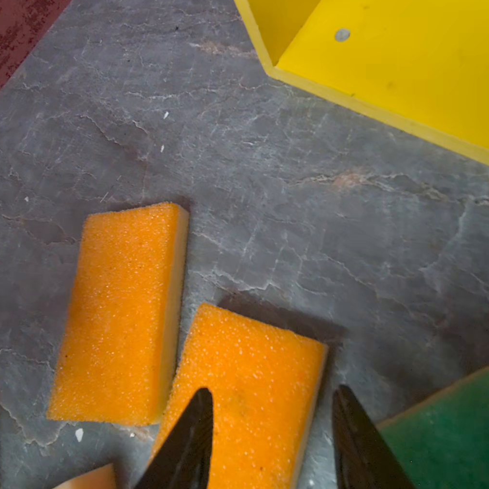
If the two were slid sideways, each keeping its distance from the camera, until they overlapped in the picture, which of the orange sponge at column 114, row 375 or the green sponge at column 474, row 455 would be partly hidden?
the orange sponge
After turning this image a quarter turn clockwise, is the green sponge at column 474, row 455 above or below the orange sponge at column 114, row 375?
below
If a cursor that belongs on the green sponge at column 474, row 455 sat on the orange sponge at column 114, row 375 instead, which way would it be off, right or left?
left
